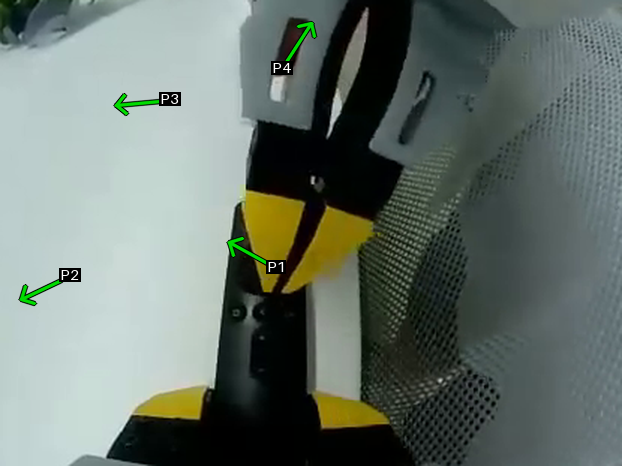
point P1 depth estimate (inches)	6
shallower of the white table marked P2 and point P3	white table marked P2
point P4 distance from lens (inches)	3
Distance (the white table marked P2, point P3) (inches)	8
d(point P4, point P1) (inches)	5
